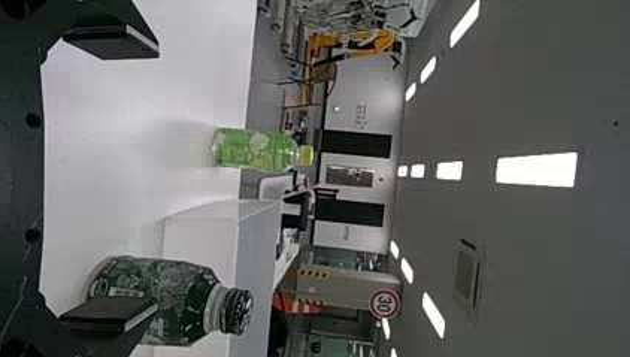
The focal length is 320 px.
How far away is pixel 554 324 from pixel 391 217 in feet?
18.556

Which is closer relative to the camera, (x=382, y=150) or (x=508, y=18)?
(x=508, y=18)

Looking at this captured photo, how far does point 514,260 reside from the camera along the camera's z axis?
315.2cm

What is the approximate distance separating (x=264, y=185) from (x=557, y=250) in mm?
2539

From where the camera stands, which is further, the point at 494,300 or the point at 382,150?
the point at 382,150

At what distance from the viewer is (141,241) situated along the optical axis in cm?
33.8

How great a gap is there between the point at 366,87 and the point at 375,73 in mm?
366

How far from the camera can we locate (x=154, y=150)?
0.349m

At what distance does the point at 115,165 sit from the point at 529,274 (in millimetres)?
3475

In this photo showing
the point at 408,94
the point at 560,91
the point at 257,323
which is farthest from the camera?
the point at 408,94

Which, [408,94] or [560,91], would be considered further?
[408,94]

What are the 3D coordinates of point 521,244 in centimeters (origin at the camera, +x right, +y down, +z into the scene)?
(198.1, 63.0, 307.0)

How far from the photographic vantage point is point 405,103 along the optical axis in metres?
7.608

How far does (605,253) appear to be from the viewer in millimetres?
2114

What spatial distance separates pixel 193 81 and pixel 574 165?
9.492 ft

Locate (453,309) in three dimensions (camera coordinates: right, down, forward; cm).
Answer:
(195.5, 186.3, 454.6)

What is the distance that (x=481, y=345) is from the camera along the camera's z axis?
11.884ft

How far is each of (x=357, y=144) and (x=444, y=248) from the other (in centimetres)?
347.4

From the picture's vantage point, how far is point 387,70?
24.689 ft

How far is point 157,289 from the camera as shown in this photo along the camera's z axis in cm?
26.4

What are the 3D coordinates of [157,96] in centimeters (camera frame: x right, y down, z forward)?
(-16.8, -8.8, 34.3)

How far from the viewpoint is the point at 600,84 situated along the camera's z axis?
232.2 cm

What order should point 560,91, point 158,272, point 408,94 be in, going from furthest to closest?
point 408,94
point 560,91
point 158,272
